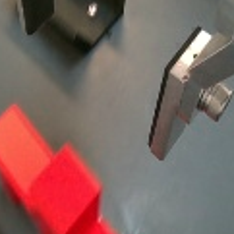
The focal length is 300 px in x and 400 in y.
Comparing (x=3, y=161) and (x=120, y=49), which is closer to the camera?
(x=3, y=161)

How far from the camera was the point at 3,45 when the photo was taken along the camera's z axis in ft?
1.12

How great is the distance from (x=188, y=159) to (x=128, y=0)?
0.568 ft

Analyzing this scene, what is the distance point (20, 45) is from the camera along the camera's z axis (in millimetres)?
343

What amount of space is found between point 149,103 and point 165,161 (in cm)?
5.3

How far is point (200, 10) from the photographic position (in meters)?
0.39

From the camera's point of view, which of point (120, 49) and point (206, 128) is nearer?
point (206, 128)

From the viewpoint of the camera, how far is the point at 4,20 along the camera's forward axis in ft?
1.18

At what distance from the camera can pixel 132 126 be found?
311mm

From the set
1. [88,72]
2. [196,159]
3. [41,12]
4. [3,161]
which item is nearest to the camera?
[41,12]

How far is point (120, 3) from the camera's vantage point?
36.1 centimetres

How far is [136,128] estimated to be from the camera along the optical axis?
12.20 inches

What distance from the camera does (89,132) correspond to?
0.30 meters

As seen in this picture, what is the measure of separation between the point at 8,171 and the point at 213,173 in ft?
0.62

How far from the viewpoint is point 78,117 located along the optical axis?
1.014 feet

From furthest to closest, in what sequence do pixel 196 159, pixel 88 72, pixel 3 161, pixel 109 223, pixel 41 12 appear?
pixel 88 72, pixel 196 159, pixel 109 223, pixel 3 161, pixel 41 12

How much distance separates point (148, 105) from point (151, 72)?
3.4cm

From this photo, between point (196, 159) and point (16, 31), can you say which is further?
point (16, 31)

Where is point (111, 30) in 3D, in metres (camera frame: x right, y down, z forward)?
(-0.008, -0.077, 0.363)

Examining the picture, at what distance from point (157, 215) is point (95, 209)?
107 millimetres

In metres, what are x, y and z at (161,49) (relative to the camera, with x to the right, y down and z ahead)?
(0.050, -0.058, 0.357)

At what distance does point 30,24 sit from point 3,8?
0.21 meters

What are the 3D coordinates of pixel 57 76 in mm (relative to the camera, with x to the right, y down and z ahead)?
(-66, -34, 329)
